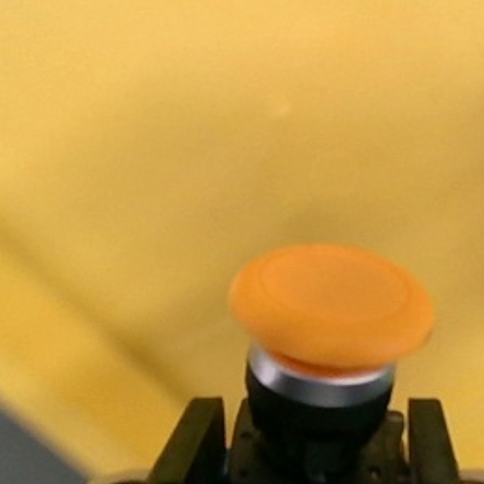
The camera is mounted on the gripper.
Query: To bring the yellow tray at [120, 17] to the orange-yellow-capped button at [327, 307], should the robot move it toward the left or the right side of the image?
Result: right
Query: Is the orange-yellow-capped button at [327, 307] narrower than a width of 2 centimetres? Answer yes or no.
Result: no
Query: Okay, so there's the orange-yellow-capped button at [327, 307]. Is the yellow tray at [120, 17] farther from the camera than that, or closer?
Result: farther
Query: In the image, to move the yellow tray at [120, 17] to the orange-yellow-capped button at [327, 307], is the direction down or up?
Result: down
